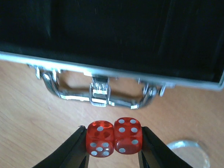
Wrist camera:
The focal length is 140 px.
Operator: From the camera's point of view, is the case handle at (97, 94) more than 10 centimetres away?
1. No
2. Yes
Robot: 2
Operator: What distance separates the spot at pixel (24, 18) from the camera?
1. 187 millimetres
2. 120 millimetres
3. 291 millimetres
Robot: 2
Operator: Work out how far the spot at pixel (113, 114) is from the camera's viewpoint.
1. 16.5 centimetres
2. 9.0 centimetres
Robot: 1
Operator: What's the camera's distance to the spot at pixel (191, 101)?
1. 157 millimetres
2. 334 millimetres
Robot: 1
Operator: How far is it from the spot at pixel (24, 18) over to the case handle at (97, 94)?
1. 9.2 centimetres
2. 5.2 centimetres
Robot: 1
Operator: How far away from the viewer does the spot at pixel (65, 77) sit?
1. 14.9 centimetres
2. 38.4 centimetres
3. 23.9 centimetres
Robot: 1
